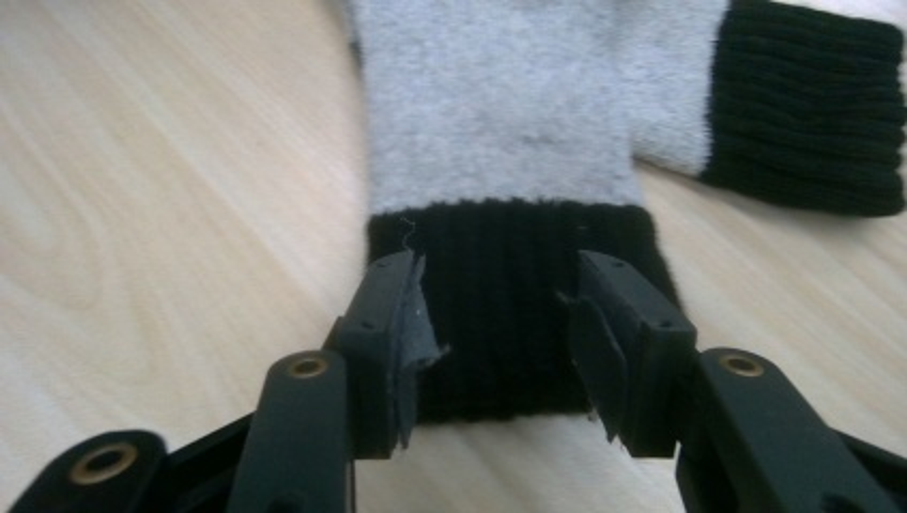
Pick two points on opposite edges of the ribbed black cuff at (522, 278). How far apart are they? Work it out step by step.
Physical span ≈ 6.1 cm
Endpoints: (516, 201), (534, 414)
Apparent span = √((534 − 516)² + (414 − 201)²) = 214 px
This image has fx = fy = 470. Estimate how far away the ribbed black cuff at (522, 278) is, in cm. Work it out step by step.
Depth = focal length × physical span / apparent span = 470 × 6.1 / 214 = 13.4 cm
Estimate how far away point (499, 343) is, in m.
0.12
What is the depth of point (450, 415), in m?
0.12
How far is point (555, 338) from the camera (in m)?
0.11
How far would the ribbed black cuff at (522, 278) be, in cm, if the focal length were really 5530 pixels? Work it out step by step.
Depth = focal length × physical span / apparent span = 5530 × 6.1 / 214 = 157.6 cm
